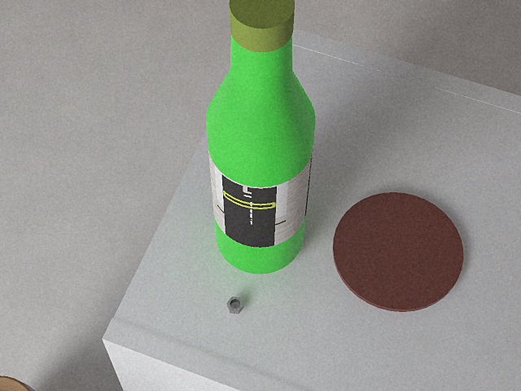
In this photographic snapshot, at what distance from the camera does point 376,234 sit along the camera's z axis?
60.9cm

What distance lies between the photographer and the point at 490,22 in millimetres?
1080

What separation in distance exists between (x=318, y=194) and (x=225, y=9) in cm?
51.7

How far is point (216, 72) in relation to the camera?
1.041 metres

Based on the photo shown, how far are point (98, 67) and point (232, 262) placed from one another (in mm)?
515

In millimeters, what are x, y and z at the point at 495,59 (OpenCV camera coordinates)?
(274, -158, 1053)

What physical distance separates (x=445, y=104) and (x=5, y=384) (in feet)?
1.345

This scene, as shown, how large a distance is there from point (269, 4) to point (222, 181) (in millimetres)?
129

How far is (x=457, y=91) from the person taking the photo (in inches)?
26.47

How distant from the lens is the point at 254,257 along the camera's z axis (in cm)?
57.7

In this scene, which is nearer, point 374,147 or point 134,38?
point 374,147

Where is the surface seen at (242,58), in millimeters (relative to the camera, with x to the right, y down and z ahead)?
(-8, -65, 429)

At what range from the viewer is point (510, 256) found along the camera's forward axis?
60.6 centimetres

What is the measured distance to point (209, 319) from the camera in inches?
22.93

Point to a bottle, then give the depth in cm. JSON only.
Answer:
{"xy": [260, 142], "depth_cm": 46.8}

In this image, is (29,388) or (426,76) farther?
(29,388)

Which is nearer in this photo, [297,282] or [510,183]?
[297,282]

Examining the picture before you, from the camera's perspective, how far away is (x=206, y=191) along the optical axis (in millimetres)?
629
